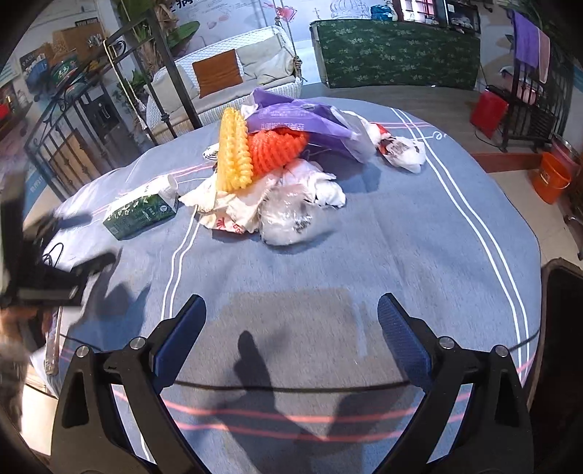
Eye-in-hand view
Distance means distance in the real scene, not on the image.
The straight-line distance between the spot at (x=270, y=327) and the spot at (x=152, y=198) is 202 mm.
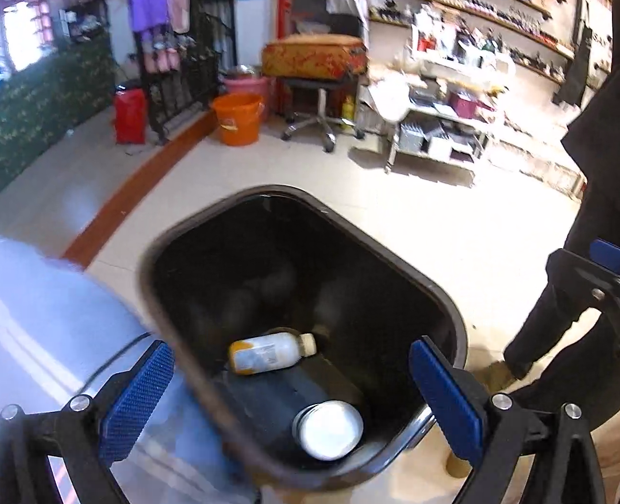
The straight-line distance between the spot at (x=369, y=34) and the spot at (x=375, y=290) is 1930 mm.
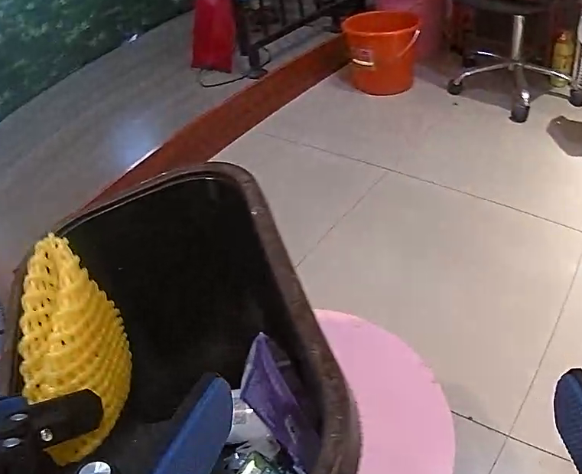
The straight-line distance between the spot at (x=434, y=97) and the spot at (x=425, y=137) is 283 mm.
